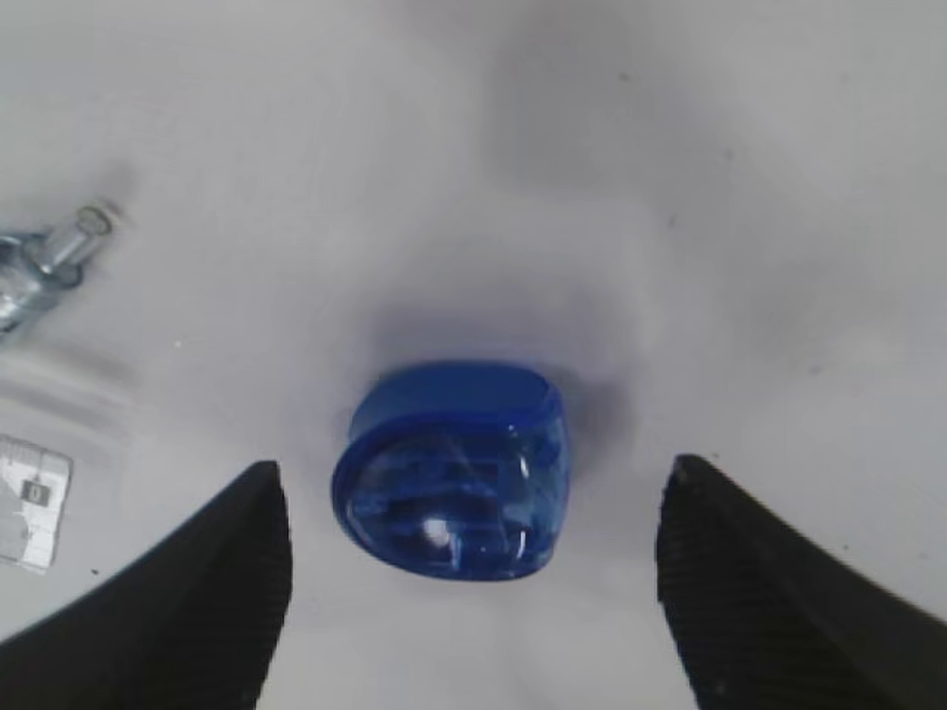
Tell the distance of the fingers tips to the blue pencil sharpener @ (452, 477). Around 0.3 centimetres to the blue pencil sharpener @ (452, 477).
